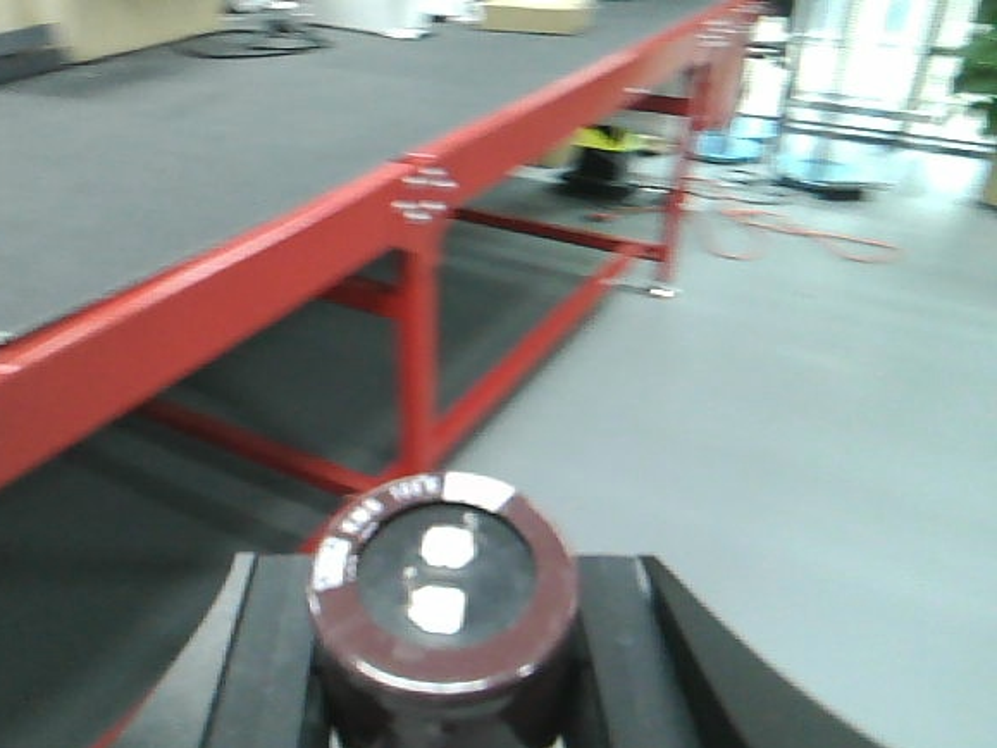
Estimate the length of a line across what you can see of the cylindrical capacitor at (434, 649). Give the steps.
Real size ≈ 2.8 cm
Edges: (321, 649), (565, 649)
Size in the image = 565 - 321 = 244 px
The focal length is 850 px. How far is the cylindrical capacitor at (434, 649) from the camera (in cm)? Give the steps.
Distance from the camera = focal length × real size / size in the image = 850 × 2.8 / 244 = 9.8 cm
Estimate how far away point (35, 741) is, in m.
1.288
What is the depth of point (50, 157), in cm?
102.3
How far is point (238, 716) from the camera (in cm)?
9.1
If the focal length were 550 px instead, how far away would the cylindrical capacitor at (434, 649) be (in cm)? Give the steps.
Distance from the camera = focal length × real size / size in the image = 550 × 2.8 / 244 = 6.3 cm
